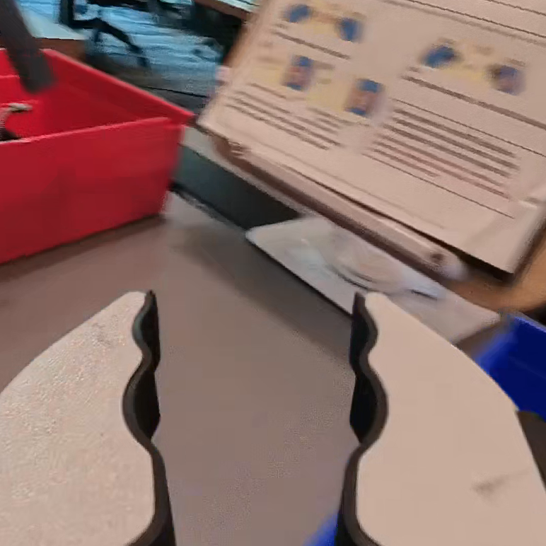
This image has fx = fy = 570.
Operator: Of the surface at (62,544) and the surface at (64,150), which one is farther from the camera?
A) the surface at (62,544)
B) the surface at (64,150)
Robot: B)
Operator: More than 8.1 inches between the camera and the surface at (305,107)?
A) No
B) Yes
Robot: B)
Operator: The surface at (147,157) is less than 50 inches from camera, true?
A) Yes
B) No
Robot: A)
